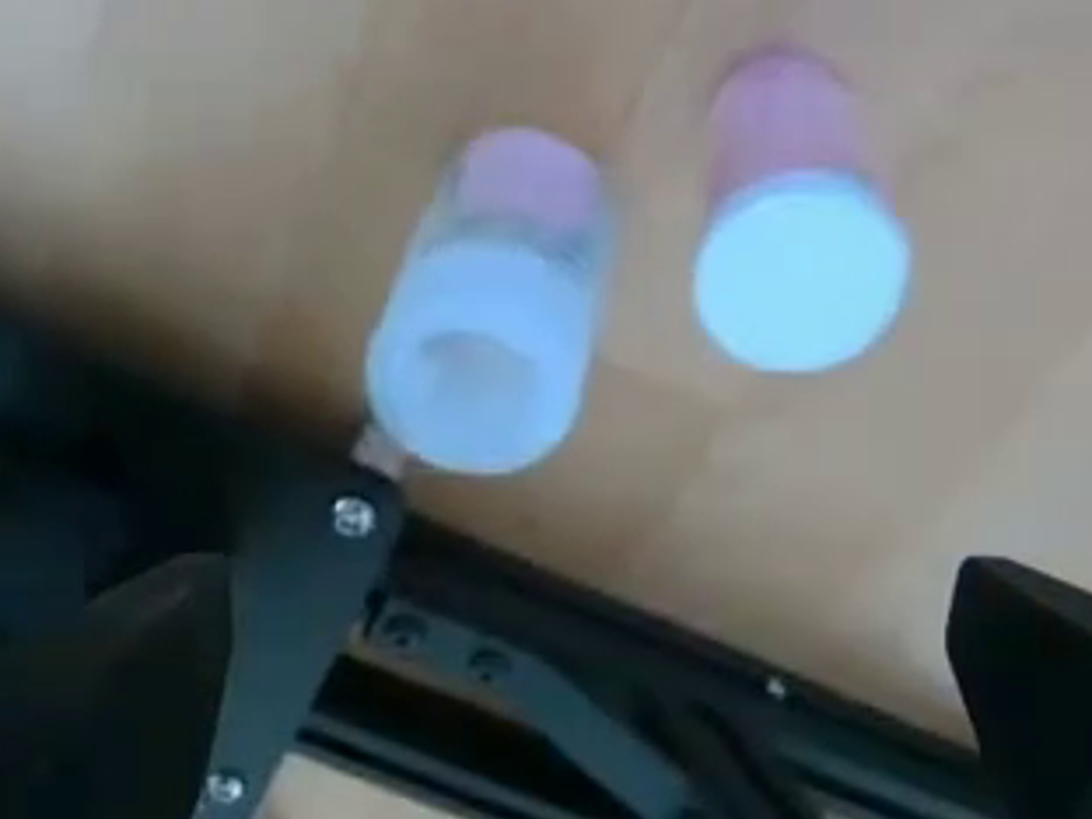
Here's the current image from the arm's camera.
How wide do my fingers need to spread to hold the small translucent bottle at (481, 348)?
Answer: 3.1 centimetres
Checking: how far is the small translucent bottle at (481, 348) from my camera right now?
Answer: 15.9 centimetres
